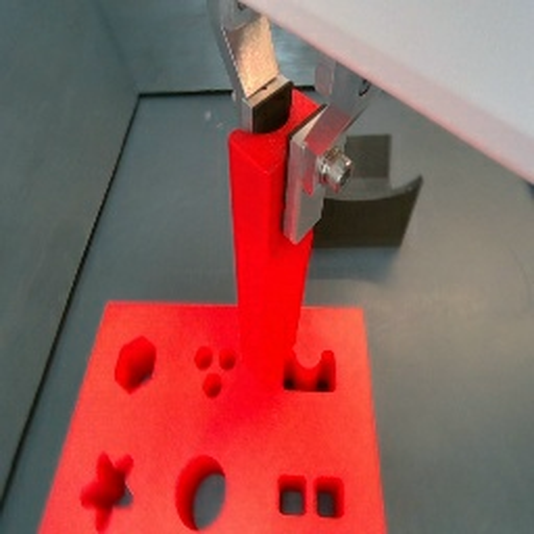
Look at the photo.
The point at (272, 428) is 5.0 cm above the tabletop.
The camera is 29.2 cm above the tabletop.
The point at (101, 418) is 5.0 cm above the tabletop.
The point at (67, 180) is 4.3 cm above the tabletop.
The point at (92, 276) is 0.0 cm above the tabletop.
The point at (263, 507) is 5.0 cm above the tabletop.
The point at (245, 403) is 4.9 cm above the tabletop.
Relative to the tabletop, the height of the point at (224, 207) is 0.0 cm.
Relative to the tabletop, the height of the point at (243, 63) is 23.3 cm.
